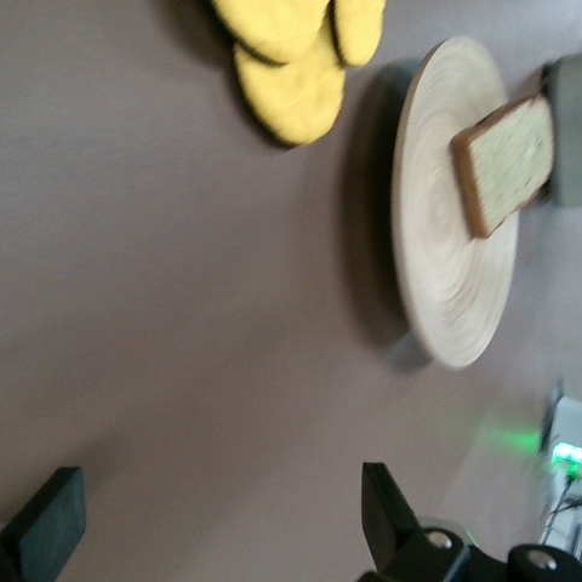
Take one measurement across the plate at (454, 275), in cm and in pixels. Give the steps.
True size ~ 27.5 cm
Edges: (454, 38), (454, 367)
Size in the image = 367 - 38 = 329 px
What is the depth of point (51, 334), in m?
0.19
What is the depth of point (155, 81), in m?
0.22
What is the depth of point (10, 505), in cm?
18.4
